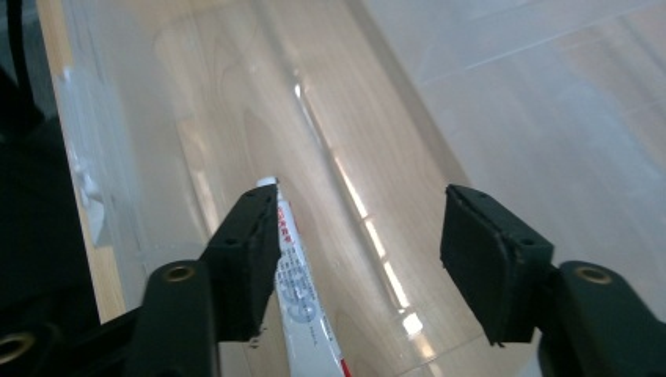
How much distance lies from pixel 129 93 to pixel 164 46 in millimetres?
48

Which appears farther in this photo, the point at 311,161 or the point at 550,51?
the point at 550,51

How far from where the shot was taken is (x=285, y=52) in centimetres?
26.8

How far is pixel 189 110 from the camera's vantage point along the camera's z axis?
249 millimetres

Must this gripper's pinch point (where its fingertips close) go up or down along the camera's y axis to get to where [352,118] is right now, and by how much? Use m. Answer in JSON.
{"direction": "up", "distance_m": 0.057}

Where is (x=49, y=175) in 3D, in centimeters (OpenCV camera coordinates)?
(-20.1, -0.9, 24.0)

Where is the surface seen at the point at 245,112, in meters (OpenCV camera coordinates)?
(-0.063, -0.055, 0.250)

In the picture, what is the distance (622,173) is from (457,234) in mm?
227

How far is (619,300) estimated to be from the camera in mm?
58

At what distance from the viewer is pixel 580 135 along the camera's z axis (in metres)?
0.248

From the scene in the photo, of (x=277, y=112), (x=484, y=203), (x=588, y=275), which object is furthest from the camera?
(x=277, y=112)

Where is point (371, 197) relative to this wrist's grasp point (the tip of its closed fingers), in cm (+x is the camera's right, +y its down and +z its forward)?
(1.7, 0.0, 11.8)

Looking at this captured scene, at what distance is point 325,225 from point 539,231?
14.1 cm

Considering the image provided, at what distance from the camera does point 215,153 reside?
0.238m

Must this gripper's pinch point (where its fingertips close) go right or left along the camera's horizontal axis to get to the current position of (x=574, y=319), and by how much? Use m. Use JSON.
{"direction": "right", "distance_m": 0.032}

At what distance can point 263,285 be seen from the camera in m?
0.080

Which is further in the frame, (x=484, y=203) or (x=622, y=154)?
(x=622, y=154)

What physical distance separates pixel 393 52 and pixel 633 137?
187 millimetres

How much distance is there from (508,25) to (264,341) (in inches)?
11.89

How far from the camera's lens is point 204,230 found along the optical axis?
220 mm

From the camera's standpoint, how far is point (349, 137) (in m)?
0.245

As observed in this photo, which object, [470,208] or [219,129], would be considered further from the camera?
[219,129]

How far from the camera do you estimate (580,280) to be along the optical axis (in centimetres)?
6.3

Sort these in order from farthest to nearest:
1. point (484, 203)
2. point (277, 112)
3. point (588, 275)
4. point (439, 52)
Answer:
point (439, 52) → point (277, 112) → point (484, 203) → point (588, 275)

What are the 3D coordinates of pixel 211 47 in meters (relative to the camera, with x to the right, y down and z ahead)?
(-0.095, -0.111, 0.268)

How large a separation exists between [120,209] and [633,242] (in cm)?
33.8

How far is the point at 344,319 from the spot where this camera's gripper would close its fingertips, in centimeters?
11.8
